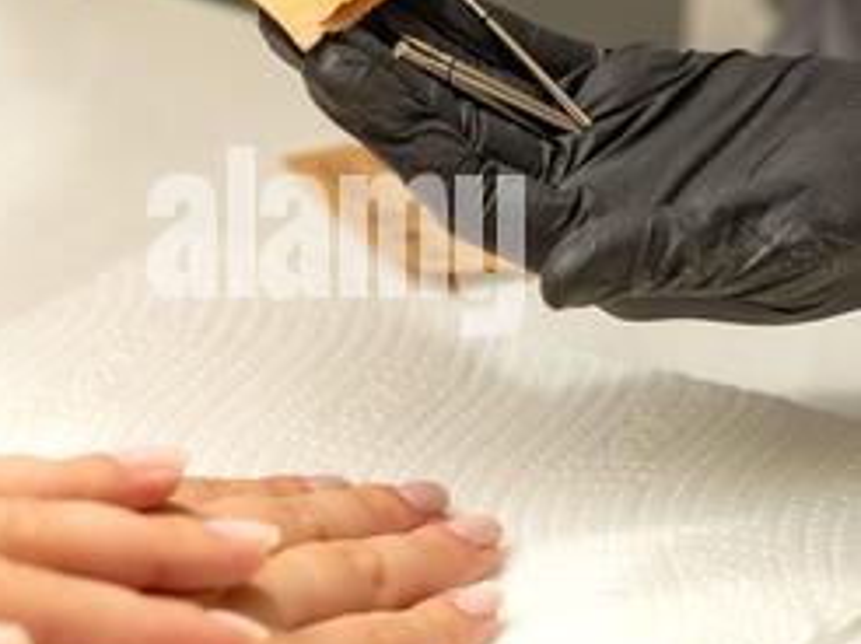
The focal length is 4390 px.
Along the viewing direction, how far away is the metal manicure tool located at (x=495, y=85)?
Approximately 1.33 m
